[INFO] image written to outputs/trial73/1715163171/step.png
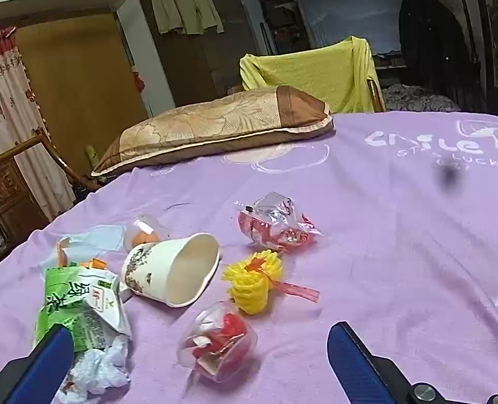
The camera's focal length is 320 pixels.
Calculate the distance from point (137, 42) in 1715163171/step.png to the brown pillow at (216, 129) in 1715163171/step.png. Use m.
2.285 m
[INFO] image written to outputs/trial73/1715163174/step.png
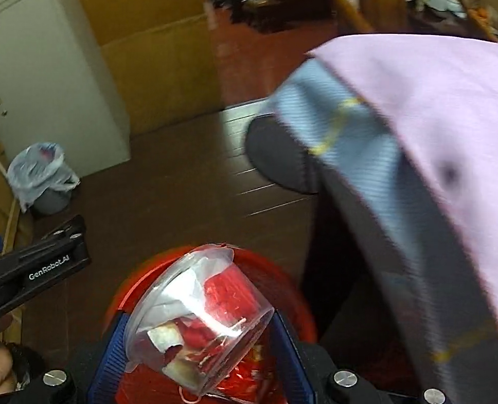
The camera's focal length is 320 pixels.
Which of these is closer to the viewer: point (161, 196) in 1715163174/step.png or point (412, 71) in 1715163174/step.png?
point (412, 71) in 1715163174/step.png
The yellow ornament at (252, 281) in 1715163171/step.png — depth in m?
0.241 m
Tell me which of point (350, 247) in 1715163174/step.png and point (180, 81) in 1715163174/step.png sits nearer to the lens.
point (350, 247) in 1715163174/step.png
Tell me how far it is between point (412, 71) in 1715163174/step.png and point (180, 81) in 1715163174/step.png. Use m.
1.522 m
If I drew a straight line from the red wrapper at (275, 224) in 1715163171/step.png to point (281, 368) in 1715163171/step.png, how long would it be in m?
0.131 m
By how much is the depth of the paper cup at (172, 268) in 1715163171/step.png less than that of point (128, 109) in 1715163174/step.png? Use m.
1.257 m
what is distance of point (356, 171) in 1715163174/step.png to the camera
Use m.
0.162 m
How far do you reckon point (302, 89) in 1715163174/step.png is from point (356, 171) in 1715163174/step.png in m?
0.075 m
